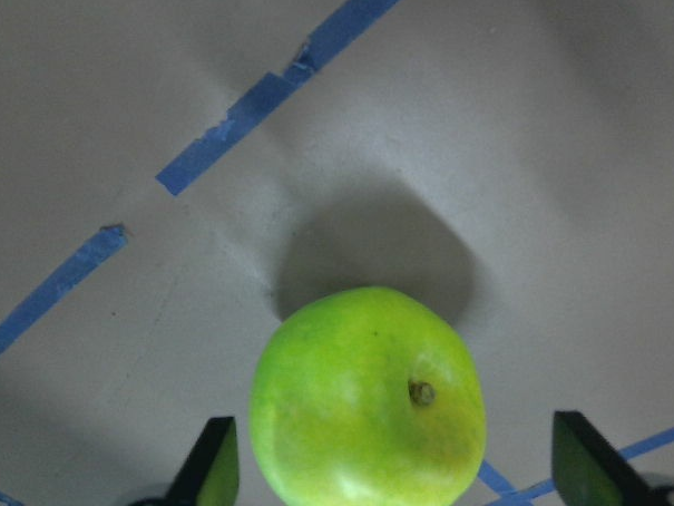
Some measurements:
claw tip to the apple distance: 13 mm
